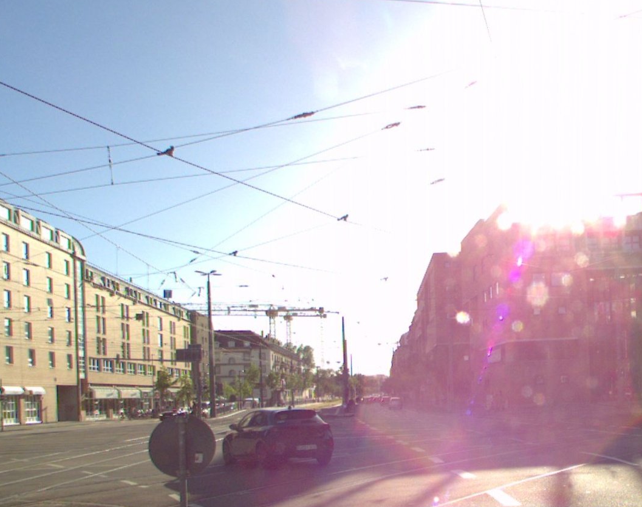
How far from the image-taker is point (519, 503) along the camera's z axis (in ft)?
23.5

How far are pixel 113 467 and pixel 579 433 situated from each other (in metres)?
14.3

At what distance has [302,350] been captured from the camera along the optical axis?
2006 inches

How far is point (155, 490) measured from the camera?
1134 centimetres

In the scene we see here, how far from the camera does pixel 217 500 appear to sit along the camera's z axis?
32.7ft

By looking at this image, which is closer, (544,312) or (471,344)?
(544,312)

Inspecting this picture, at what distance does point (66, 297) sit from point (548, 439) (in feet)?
239

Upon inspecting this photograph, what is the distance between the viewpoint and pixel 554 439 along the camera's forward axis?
1677 cm

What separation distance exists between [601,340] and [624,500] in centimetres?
5025

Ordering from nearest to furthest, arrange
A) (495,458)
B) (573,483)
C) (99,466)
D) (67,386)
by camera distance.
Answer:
(573,483)
(495,458)
(99,466)
(67,386)

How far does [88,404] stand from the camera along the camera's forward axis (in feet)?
274

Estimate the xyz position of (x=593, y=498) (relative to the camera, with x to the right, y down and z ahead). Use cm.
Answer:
(370, 322, 706)

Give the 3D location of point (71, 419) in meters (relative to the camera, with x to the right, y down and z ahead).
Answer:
(-28.89, 20.23, 78.48)

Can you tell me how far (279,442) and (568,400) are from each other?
45793 millimetres

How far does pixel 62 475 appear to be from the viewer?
15.6 m

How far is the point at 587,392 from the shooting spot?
166 ft

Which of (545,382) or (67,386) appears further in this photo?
(67,386)

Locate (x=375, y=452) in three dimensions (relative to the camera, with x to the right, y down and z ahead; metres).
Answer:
(1.55, 5.52, 16.49)

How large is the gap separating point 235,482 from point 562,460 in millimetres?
6792

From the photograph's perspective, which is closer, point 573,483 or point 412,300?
point 573,483

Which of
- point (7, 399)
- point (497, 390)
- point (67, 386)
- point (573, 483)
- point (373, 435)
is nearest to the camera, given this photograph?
point (573, 483)

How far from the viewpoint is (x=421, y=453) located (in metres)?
15.1

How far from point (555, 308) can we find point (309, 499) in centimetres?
4962
